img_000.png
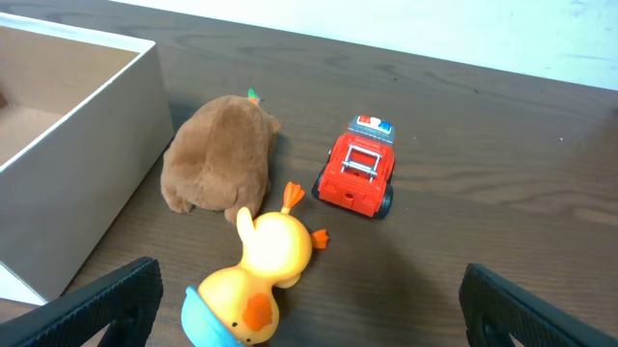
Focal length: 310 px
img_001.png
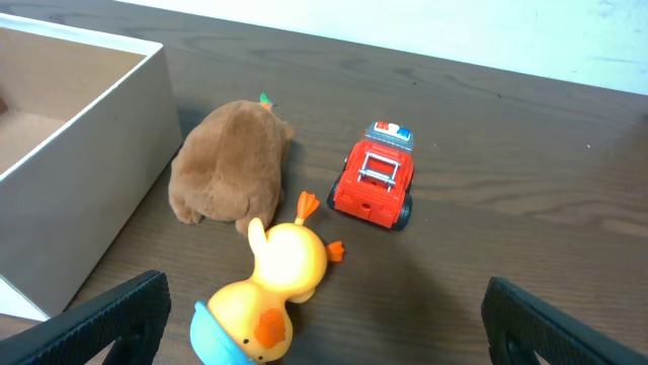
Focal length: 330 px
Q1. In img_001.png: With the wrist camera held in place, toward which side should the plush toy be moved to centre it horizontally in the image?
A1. Right

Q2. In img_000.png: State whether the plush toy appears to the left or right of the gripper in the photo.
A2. Left

